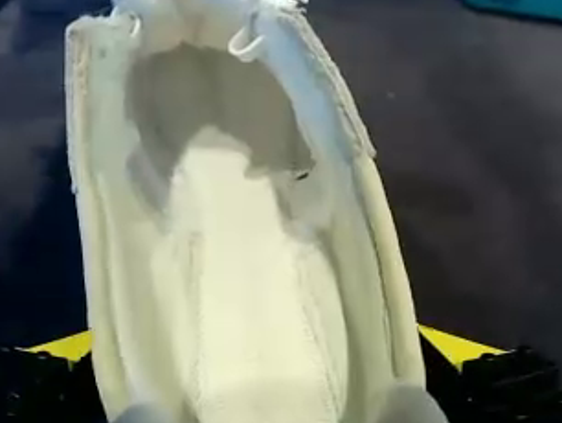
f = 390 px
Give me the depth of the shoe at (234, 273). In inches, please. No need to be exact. 6
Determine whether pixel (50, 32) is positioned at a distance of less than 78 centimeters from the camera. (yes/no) Yes
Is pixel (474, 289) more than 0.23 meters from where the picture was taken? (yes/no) No
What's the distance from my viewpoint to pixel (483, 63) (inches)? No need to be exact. 11
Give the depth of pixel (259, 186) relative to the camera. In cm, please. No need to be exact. 17
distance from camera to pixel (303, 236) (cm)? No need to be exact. 15
